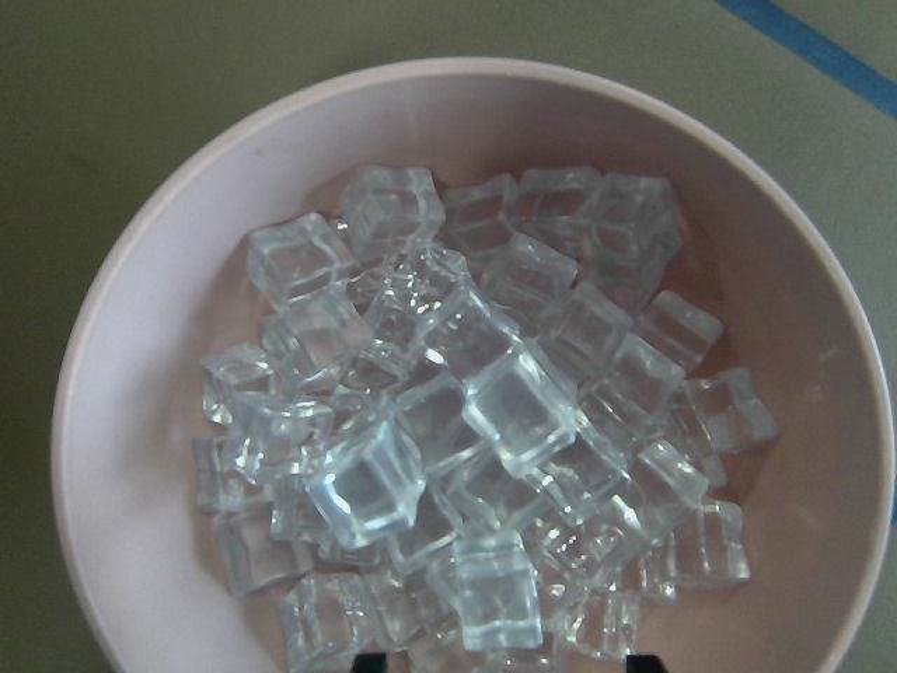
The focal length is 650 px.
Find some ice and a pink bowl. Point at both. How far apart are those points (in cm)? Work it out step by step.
Ice: at (300, 255), depth ≈ 19.5 cm
Pink bowl: at (170, 300), depth ≈ 17.7 cm
Gap in the image plane ≈ 3.5 cm
Depth gap = 19.5 - 17.7 = 1.8 cm
Distance = sqrt(gap in the image plane^2 + depth gap^2) = sqrt(3.5^2 + 1.8^2) = 3.9 cm
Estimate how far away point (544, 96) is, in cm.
14.8
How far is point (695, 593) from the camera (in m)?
0.205
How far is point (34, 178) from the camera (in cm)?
24.4
